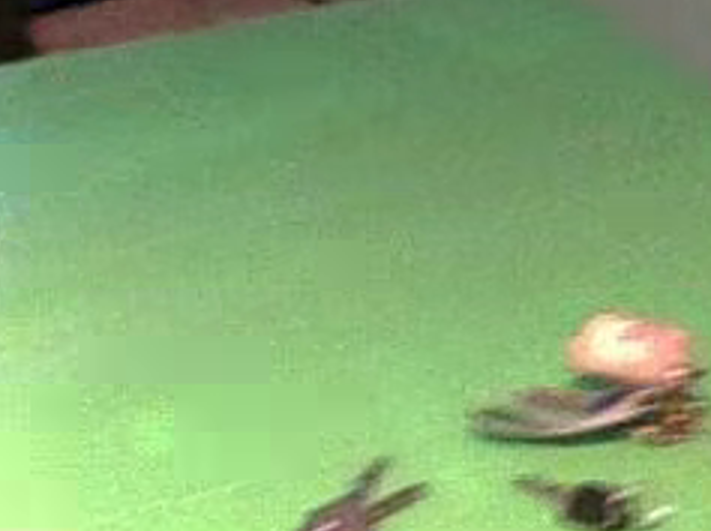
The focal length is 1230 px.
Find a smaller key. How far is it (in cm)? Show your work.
Pixel: (592, 505)
Endpoints: (536, 496), (665, 520)
Size in pixels = √((665 − 536)² + (520 − 496)²) = 131 px
True size ≈ 4.2 cm
Distance from the camera = focal length × true size ÷ size in pixels = 1230 × 4.2 ÷ 131 = 39.4 cm
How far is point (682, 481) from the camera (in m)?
0.411
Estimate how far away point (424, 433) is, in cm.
44.8
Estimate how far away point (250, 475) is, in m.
0.440
